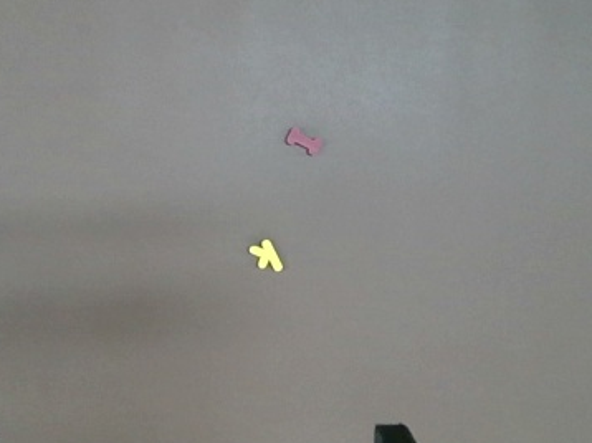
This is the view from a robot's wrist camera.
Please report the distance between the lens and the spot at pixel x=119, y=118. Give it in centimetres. 55.9 cm
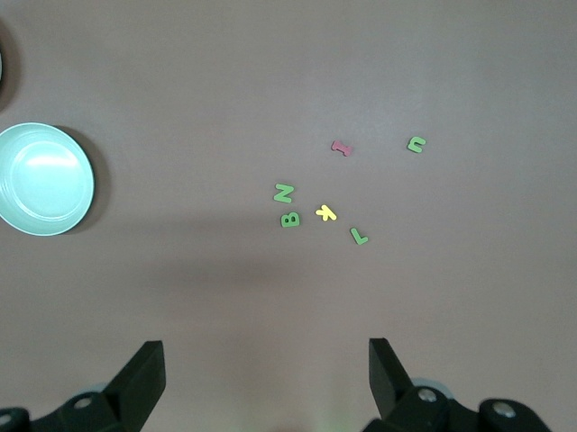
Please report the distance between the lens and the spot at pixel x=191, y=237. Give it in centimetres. 60.1 cm
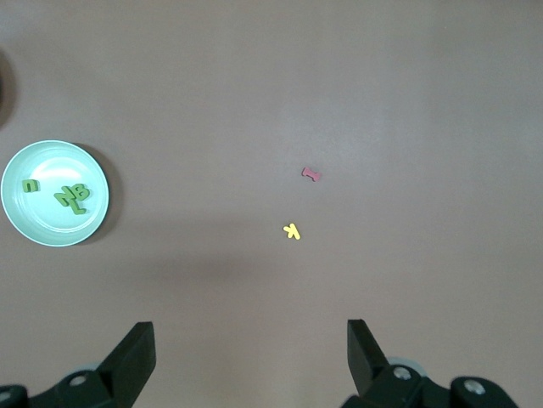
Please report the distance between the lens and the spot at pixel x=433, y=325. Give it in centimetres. 63.2 cm
